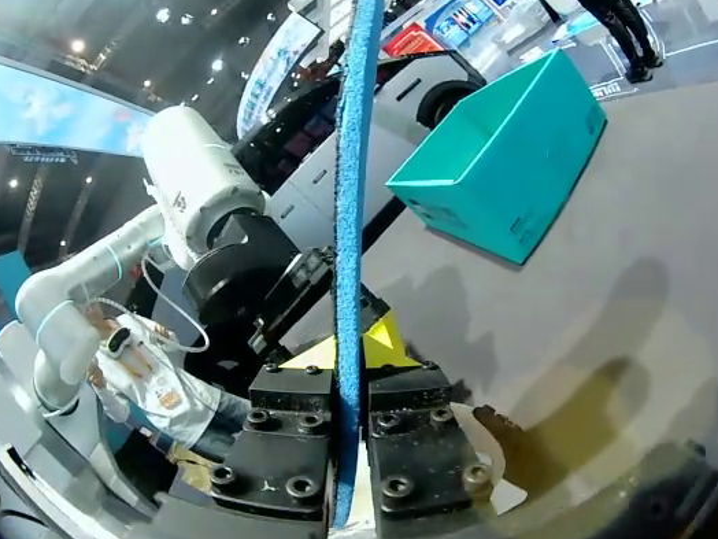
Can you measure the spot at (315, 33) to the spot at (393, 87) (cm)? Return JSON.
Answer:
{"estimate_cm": 509.3}
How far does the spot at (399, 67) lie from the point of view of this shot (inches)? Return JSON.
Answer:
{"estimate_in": 87.4}
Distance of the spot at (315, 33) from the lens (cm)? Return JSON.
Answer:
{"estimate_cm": 520.2}
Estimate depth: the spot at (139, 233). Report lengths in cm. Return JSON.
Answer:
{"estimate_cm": 52.0}
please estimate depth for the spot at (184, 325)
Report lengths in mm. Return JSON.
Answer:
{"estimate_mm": 2618}
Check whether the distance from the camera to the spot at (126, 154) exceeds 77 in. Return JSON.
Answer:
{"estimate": true}
